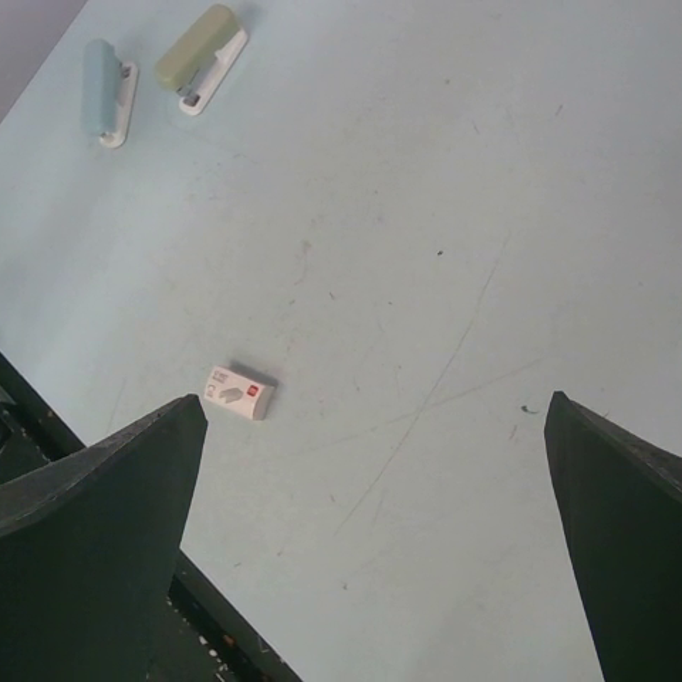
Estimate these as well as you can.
1. Robot self-check: advance 5 inches in gripper direction; still short of the small white box at <233, 391>? Format: JSON
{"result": true}
2. Is the small white box at <233, 391> left or right of the robot hand? Format: JSON
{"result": "left"}
